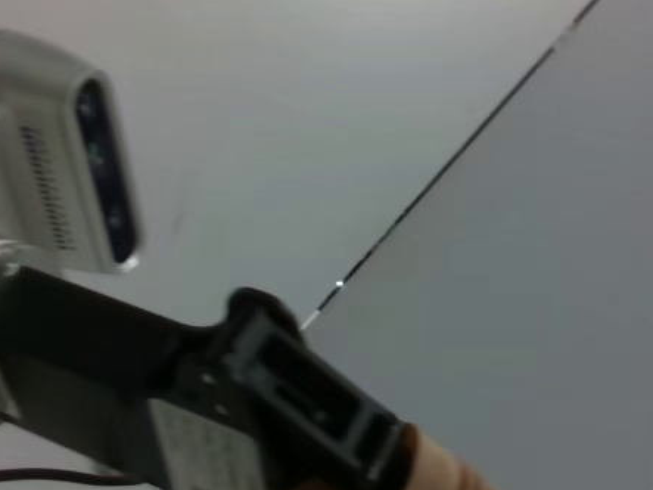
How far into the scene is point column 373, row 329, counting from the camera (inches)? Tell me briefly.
The depth is 27.2 in.
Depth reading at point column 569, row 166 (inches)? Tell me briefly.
Maybe 29.5 in.
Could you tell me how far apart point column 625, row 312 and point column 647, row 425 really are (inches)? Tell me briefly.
About 3.6 in.
